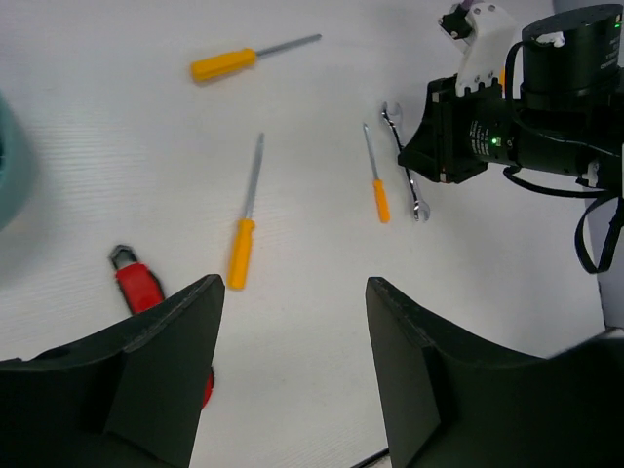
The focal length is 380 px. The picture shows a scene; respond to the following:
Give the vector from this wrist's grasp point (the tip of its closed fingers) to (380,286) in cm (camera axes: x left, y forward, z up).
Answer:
(-3.0, -2.1, 0.1)

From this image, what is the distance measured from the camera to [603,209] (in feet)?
2.198

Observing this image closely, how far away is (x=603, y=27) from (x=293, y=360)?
1.189 ft

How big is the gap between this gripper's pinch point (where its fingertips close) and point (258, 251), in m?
0.239

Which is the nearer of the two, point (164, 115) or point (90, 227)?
point (90, 227)

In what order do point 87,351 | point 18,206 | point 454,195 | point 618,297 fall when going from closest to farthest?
1. point 87,351
2. point 18,206
3. point 454,195
4. point 618,297

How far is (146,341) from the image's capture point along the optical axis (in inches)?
3.25

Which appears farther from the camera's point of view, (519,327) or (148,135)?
(519,327)

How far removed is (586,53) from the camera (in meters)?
0.245

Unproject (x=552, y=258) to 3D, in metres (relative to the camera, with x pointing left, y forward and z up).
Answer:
(-0.386, 0.597, -0.030)

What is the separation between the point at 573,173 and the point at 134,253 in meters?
0.360

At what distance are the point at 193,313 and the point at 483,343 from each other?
0.079 metres

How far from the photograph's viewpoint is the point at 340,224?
42.9cm

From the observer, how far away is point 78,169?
1.043 feet

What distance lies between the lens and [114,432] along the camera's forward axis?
2.69 inches

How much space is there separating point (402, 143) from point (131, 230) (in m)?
0.325

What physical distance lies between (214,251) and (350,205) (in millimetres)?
163

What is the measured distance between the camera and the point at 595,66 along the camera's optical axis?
0.249 metres

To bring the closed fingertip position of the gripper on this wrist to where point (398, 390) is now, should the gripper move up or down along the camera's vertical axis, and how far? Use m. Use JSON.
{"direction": "down", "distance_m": 0.022}

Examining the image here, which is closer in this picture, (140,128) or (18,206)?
(18,206)

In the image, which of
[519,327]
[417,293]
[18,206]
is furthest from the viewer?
[519,327]

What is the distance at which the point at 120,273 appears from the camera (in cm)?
31.7

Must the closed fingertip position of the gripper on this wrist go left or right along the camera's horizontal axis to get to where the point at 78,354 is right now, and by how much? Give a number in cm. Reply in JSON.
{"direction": "left", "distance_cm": 3.8}

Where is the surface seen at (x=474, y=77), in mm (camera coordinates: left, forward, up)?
(-148, 337, 145)

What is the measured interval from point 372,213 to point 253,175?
0.488 feet

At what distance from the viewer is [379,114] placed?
0.461 meters

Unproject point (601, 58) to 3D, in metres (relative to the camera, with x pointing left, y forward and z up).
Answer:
(-0.191, 0.246, 0.119)
